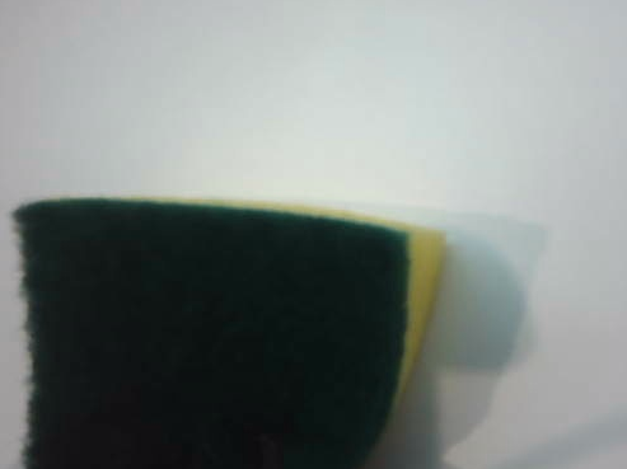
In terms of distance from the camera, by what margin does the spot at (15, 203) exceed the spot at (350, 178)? 0.047 meters.
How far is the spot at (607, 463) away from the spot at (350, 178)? 0.069 meters.
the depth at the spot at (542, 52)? 0.106 meters.
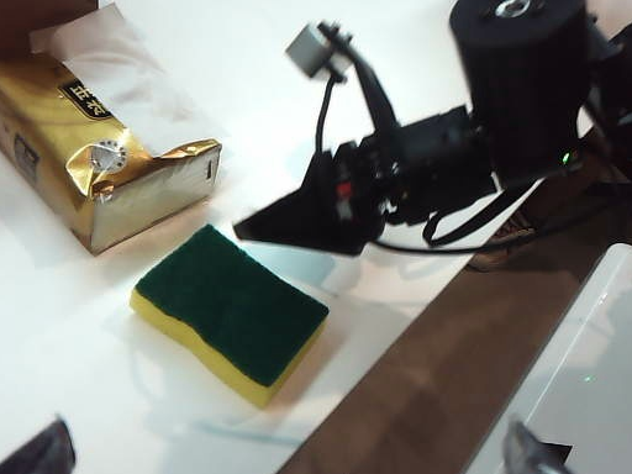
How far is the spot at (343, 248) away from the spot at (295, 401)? 0.107 meters.
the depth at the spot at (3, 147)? 0.394 meters.
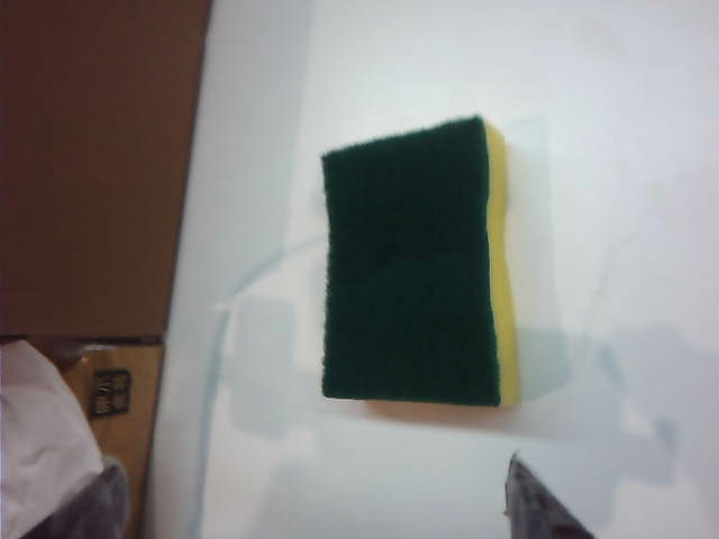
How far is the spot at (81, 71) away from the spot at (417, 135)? 0.168 meters.
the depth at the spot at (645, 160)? 0.183 meters.
